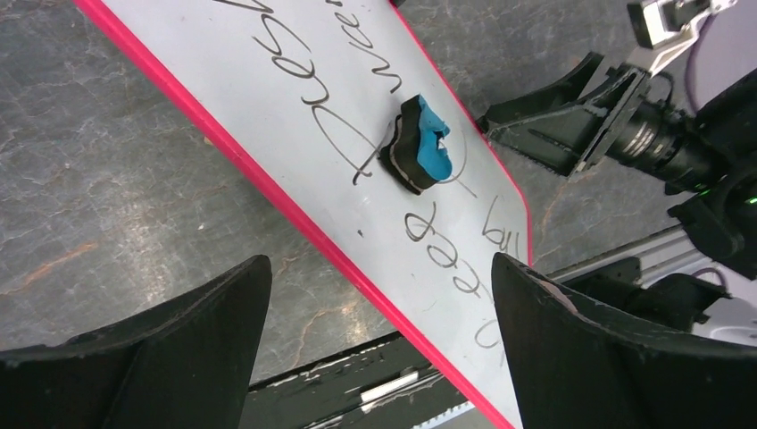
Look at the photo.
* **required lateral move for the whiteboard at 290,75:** left
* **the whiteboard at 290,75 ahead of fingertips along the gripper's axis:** 106 millimeters
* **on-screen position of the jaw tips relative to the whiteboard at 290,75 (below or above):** below
